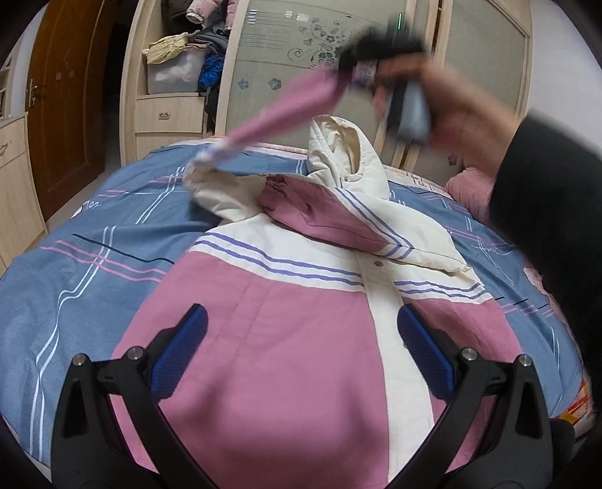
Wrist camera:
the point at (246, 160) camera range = 676 mm.
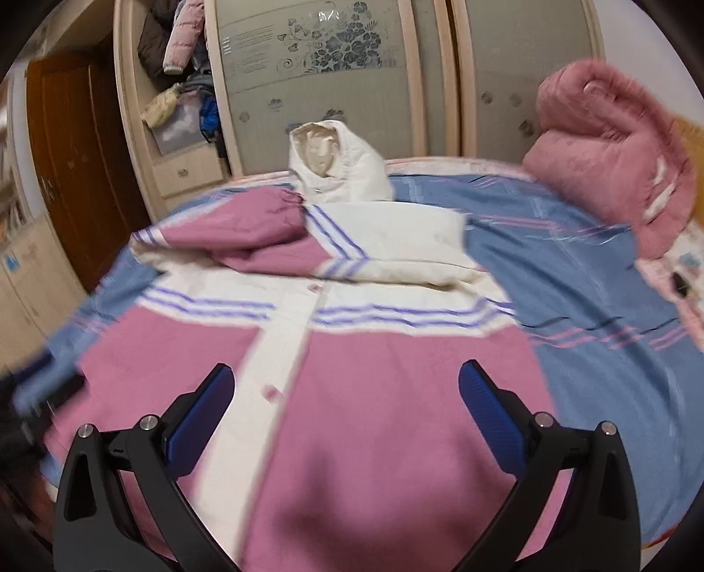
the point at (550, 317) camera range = 272 mm.
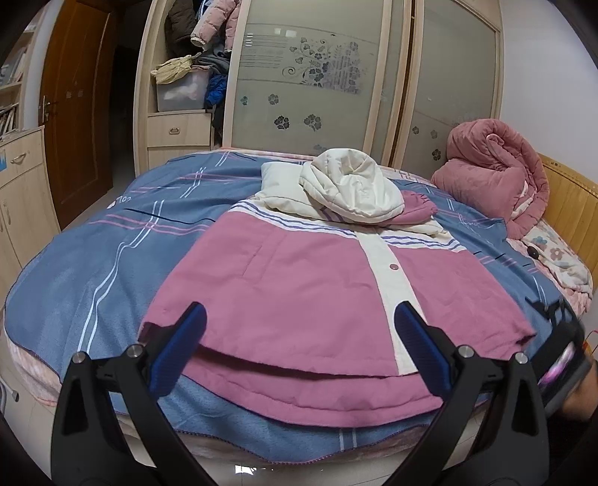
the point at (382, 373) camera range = 188 mm.
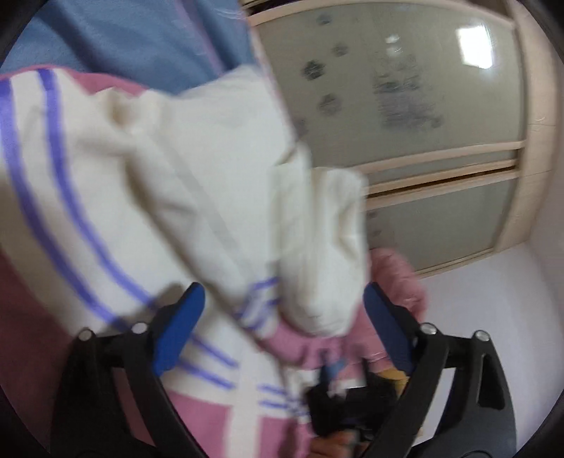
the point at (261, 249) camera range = 149 mm.
